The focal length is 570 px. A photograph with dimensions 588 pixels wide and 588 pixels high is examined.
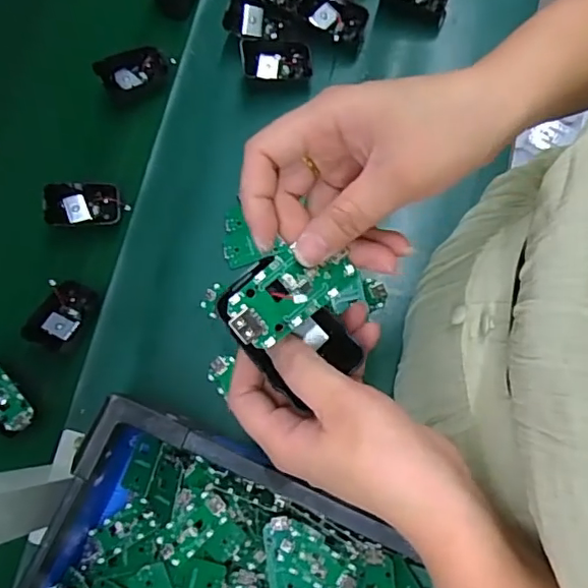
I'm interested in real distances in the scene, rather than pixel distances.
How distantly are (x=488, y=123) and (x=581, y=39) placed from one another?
5.8cm

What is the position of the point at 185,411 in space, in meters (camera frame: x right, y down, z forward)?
(-0.099, 0.107, 0.524)

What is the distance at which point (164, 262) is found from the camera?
21.79 inches

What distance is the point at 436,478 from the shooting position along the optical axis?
9.14 inches

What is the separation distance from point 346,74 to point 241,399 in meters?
0.421

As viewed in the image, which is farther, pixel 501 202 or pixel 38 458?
pixel 38 458

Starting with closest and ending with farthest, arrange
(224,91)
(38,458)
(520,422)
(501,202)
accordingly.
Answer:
1. (520,422)
2. (501,202)
3. (38,458)
4. (224,91)

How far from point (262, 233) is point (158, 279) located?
0.319 m

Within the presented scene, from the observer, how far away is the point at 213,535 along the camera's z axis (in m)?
0.463

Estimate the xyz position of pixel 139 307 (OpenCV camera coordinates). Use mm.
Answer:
(-148, 13, 551)

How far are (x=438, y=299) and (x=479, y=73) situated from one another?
14.9 centimetres

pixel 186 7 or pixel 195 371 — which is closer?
pixel 195 371

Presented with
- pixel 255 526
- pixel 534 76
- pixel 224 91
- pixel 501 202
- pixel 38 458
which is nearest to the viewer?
pixel 534 76

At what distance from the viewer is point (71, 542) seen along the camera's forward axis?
48.1cm

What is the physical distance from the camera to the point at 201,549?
0.461 m

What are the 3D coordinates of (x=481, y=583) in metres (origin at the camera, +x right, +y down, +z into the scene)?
(0.076, 0.117, 0.231)

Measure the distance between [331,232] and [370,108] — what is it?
0.055 meters

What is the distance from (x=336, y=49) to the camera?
579 mm

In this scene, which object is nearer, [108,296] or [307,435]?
[307,435]

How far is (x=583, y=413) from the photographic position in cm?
17.5

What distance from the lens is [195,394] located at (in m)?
0.528

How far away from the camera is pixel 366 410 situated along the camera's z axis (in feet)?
0.794

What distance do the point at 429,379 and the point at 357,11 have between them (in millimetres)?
411
